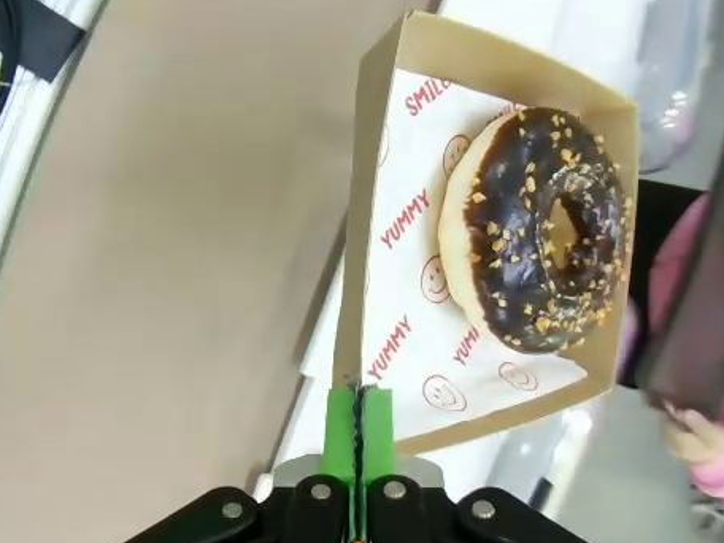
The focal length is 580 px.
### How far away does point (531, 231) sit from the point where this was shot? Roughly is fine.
18 cm

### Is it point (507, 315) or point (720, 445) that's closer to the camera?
Point (507, 315)

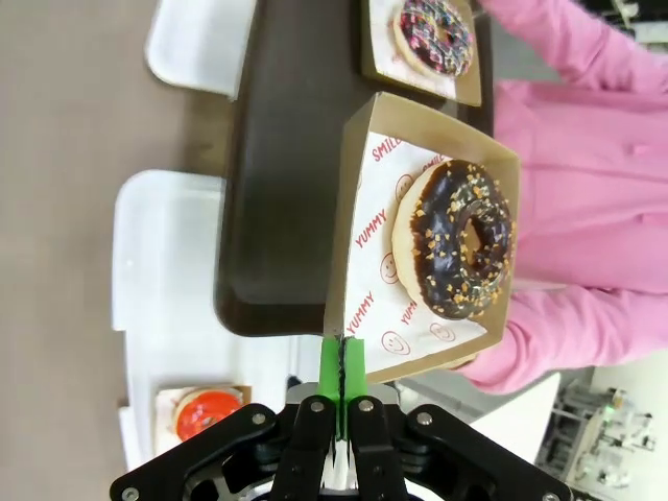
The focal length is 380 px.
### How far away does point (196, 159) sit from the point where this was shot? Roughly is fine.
43 cm

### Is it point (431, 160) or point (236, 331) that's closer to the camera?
Point (431, 160)

